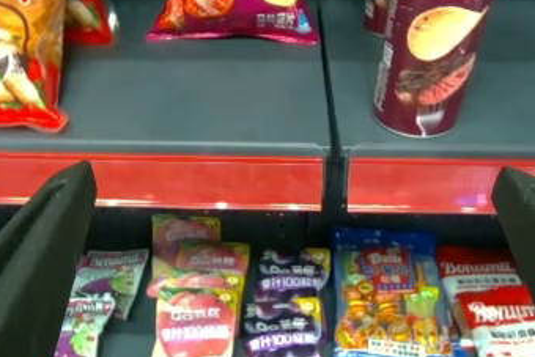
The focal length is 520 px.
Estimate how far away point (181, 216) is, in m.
0.836
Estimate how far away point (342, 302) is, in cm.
72.3
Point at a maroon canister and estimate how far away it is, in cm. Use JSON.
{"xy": [435, 16], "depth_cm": 33.3}
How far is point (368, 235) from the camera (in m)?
0.806
